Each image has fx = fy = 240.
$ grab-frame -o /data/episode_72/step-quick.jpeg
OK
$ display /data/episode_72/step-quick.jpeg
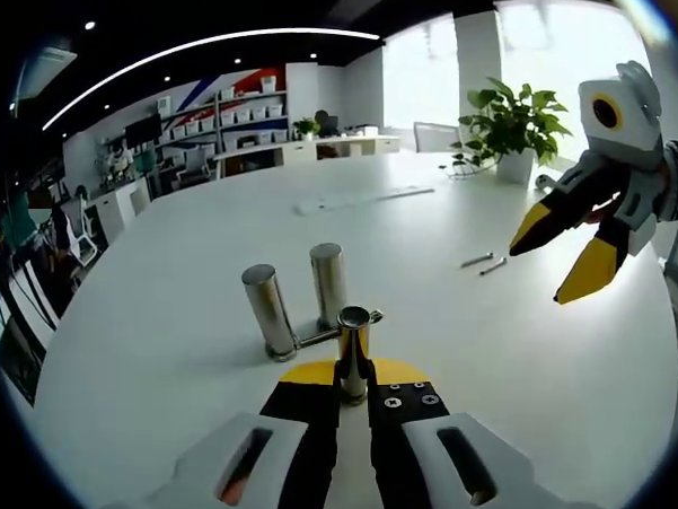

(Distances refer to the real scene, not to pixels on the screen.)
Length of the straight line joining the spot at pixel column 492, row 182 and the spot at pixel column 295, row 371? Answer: That's roughly 74.4 centimetres.
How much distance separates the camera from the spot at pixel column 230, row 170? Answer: Around 425.9 centimetres.
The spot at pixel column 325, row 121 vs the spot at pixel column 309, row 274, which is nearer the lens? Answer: The spot at pixel column 309, row 274 is nearer the lens.
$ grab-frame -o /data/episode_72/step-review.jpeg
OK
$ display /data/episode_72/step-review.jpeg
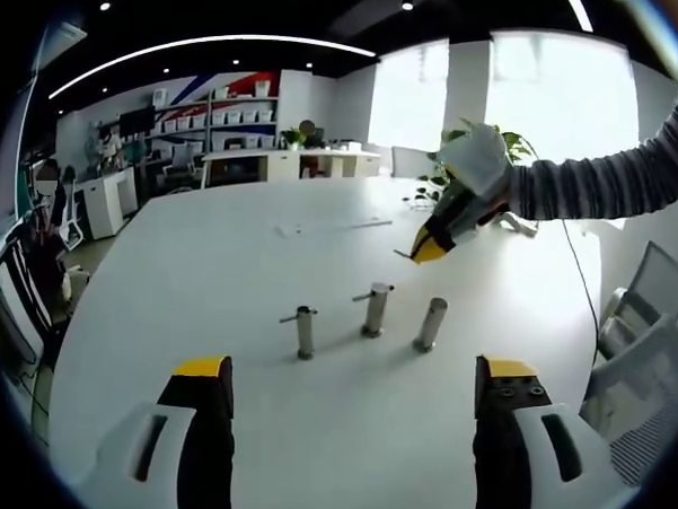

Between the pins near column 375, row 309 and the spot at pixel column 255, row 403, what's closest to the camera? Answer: The spot at pixel column 255, row 403 is the nearer one.
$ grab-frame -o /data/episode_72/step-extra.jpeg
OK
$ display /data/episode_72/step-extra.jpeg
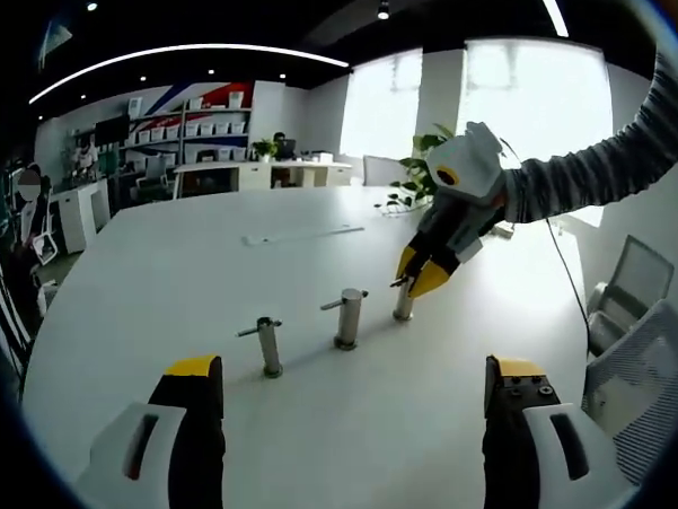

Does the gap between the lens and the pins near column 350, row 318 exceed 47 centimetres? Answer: No
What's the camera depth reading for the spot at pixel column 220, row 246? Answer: 43.8 centimetres, roughly.
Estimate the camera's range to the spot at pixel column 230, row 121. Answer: The spot at pixel column 230, row 121 sits about 414.3 centimetres away.
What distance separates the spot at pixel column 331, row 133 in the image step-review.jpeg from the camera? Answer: Depth: 527.2 centimetres.
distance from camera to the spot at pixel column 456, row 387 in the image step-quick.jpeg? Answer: 11.8 centimetres from the camera.
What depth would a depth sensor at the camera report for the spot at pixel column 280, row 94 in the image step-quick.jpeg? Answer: 417.1 centimetres, roughly.
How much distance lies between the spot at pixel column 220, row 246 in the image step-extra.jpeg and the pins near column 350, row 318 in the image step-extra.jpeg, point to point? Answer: I'd say 33.7 centimetres.
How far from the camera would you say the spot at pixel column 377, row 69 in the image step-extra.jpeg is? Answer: Depth: 316.2 centimetres.
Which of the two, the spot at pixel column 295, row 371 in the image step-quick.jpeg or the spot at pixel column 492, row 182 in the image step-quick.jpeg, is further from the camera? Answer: The spot at pixel column 492, row 182 in the image step-quick.jpeg is farther.
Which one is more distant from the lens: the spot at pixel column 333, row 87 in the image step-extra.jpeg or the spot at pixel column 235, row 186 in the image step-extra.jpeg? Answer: Looks like the spot at pixel column 333, row 87 in the image step-extra.jpeg.
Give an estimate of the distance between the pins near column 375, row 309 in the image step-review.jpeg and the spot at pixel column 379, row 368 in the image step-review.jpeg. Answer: approx 6.4 centimetres
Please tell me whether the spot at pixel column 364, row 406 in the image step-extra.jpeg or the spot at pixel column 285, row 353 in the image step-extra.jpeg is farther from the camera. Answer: The spot at pixel column 285, row 353 in the image step-extra.jpeg is farther.
